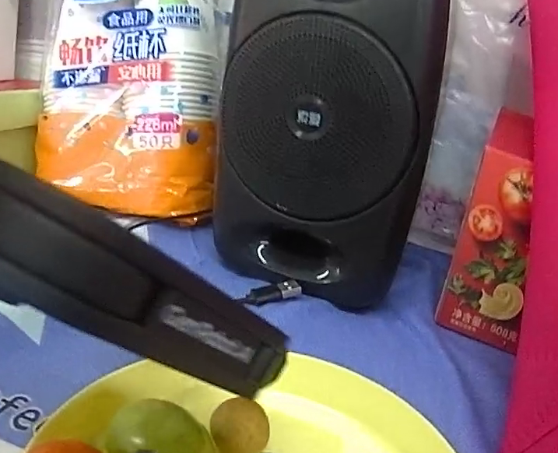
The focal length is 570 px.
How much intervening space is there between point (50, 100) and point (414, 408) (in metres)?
0.343

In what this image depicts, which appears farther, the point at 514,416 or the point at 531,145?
the point at 531,145

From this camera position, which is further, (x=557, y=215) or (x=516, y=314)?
(x=516, y=314)

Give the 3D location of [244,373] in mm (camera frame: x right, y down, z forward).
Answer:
(-8, 36, 139)

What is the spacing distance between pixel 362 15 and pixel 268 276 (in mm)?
170

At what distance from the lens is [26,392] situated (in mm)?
250

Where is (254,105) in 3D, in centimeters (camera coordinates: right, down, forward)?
(-1.3, -7.2, 33.7)

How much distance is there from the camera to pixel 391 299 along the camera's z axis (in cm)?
36.8

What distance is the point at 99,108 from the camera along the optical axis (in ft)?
1.349

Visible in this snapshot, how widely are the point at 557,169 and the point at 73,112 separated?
0.333 meters

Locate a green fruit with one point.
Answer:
(163,448)

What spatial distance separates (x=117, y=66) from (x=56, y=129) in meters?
0.068

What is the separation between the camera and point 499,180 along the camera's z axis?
309 mm

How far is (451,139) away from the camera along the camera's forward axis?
43.5 cm

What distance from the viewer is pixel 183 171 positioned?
41.5 centimetres

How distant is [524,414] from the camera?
0.749 ft

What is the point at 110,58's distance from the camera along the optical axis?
409mm

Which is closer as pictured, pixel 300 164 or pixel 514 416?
pixel 514 416
